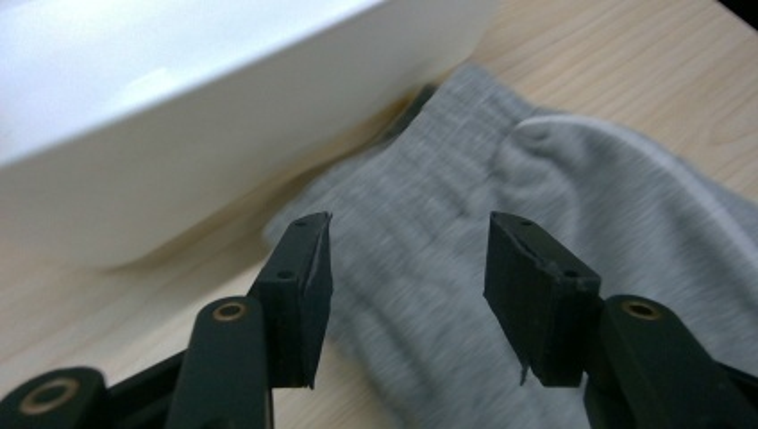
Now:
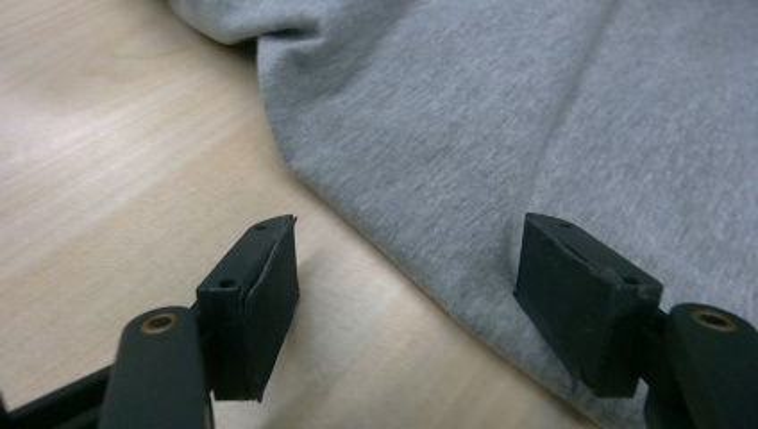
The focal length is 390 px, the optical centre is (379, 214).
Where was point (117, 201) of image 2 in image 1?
out of view
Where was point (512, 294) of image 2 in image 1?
moved
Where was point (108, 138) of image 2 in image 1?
out of view
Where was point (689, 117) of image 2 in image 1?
out of view
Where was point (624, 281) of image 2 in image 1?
on the gripper
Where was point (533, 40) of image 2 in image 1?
out of view
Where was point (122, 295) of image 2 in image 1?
out of view
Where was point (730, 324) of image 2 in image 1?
on the gripper
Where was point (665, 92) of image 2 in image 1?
out of view
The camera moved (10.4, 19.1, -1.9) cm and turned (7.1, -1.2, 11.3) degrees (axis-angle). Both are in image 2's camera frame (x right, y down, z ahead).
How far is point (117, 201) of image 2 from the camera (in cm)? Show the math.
Match in image 1: out of view, so can't triangulate
Depth by eye ≈ 12.1 cm
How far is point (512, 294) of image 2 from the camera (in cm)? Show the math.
Match in image 1: it moved, so can't triangulate
Depth by eye ≈ 9.2 cm
